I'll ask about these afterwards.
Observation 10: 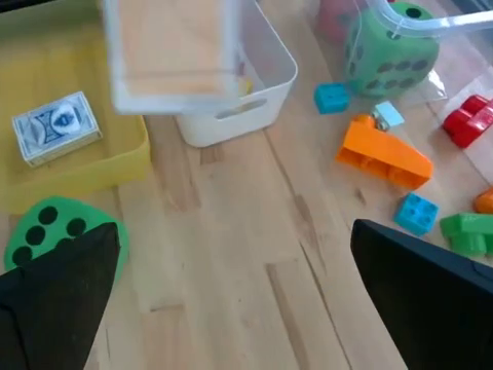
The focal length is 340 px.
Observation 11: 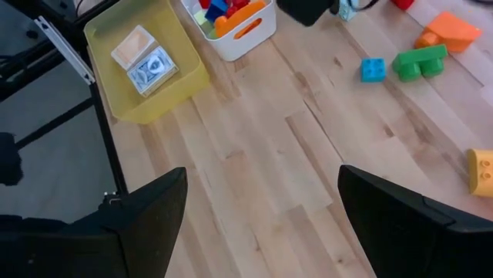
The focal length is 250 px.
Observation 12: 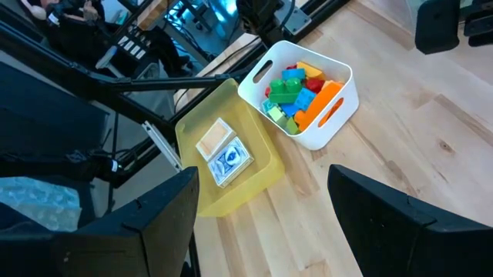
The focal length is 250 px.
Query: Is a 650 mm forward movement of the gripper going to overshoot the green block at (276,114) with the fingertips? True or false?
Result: True
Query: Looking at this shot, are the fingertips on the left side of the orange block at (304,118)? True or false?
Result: True
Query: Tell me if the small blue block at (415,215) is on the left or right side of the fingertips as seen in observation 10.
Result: Right
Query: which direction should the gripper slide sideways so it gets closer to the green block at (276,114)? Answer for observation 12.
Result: Right
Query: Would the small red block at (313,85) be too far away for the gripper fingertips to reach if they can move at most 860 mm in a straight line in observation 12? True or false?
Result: False
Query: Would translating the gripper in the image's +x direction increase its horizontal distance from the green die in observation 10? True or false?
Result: False
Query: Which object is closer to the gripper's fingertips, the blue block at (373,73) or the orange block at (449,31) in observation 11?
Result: The blue block
